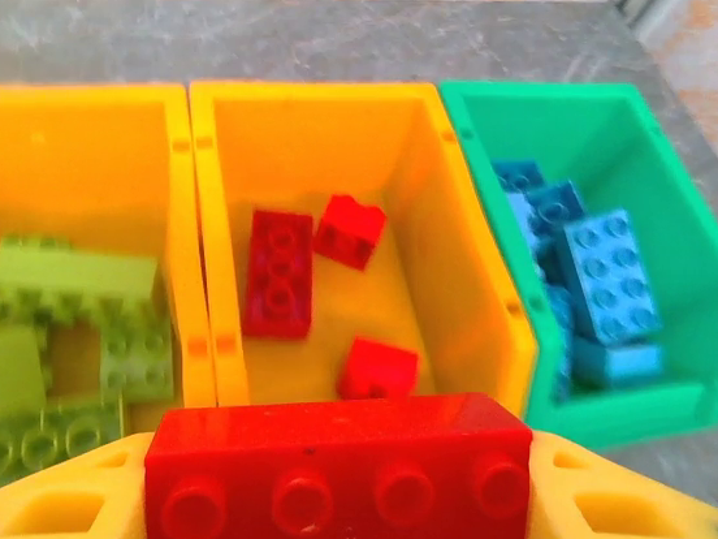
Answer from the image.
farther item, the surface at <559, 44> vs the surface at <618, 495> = the surface at <559, 44>
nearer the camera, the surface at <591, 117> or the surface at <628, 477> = the surface at <628, 477>
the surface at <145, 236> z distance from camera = 10.4 in
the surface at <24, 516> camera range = 2.4 in
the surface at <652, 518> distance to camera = 2.6 in
